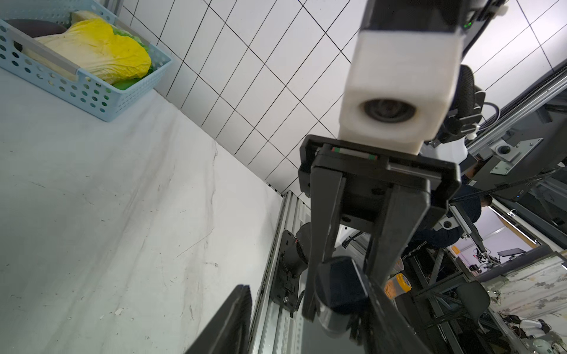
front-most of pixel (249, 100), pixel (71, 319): pixel (71, 319)
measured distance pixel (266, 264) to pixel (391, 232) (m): 0.408
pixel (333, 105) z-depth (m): 0.623
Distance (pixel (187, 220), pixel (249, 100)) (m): 0.407
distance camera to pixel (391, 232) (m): 0.114
